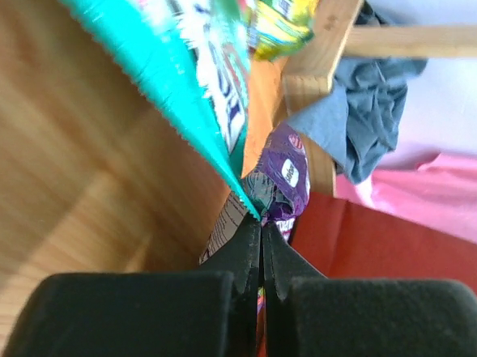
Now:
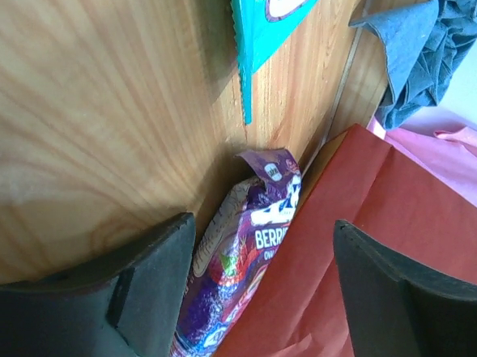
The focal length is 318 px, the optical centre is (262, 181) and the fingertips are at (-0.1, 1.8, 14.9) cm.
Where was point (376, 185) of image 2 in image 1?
[341, 239]
